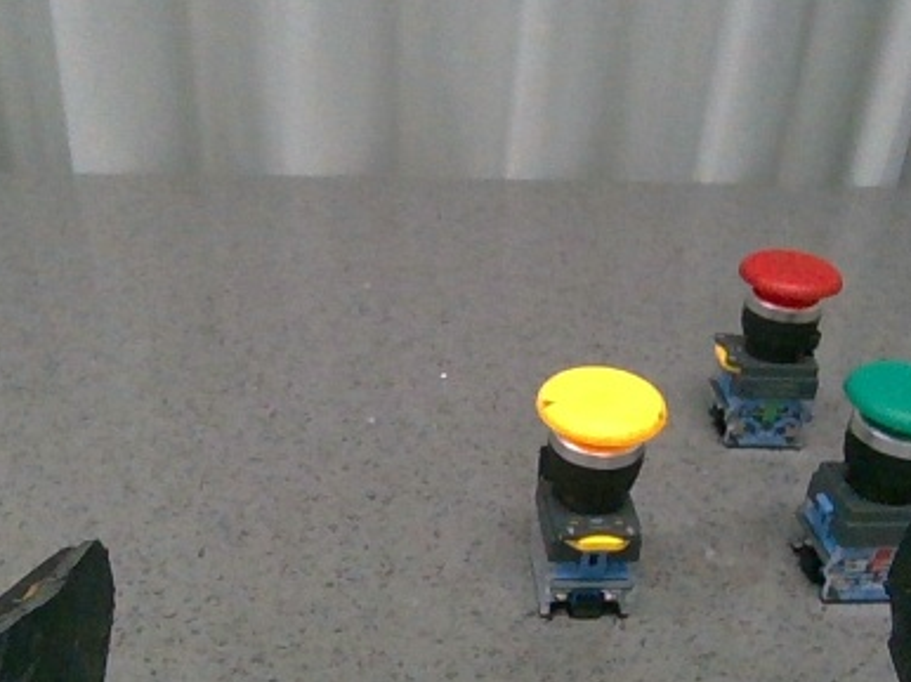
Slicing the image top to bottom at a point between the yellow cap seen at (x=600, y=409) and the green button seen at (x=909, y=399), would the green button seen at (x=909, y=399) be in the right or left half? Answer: Right.
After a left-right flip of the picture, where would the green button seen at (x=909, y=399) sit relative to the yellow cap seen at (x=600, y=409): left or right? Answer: Left.
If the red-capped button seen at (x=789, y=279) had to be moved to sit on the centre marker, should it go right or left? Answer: Left.
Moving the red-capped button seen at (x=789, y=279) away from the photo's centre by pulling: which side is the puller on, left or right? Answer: Right.
